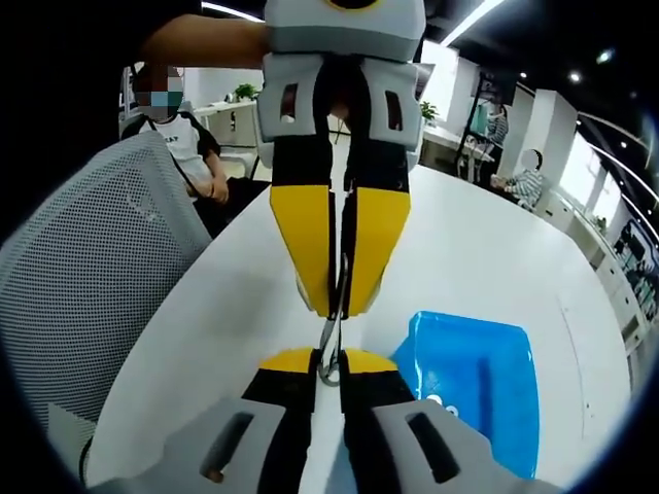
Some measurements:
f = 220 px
(1) From this vantage point, how far off is the spot at (284,222)?
Solution: 72 mm
(2) Of the spot at (422,105) and the spot at (484,381), which has the smaller depth?
Solution: The spot at (484,381)
(3) Please tell me whether the spot at (426,374) or the spot at (376,112) is farther from the camera.
Solution: The spot at (426,374)
(4) If I'm looking through this camera, how far away is the spot at (416,171)?
Solution: 543 mm
(5) distance from the spot at (422,105) to the spot at (416,171)?
Solution: 2672 mm
